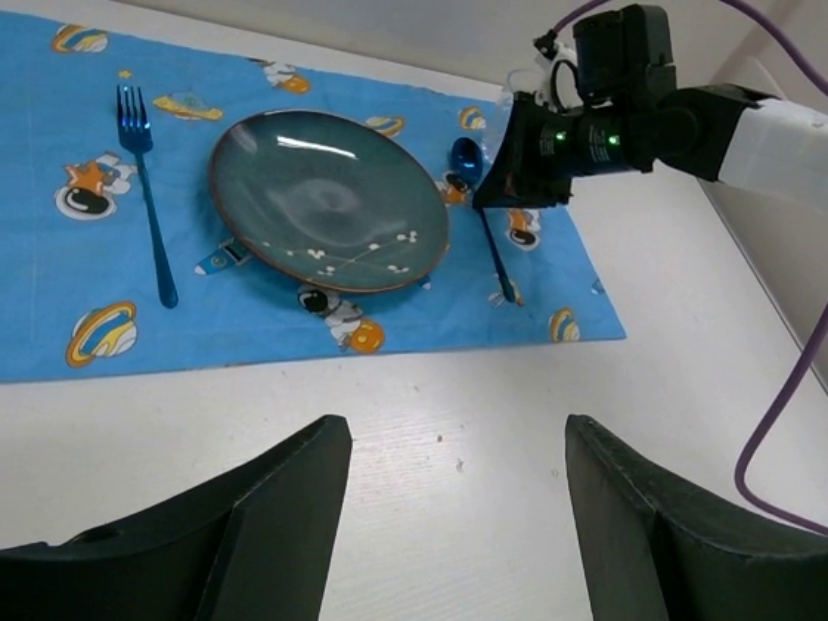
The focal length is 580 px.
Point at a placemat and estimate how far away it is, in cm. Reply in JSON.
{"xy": [83, 313], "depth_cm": 39.3}
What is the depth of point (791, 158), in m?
0.388
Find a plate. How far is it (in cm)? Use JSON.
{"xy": [316, 192], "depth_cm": 53.0}
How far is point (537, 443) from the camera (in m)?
0.506
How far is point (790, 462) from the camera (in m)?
0.647
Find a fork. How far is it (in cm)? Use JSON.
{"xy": [136, 139], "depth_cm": 47.7}
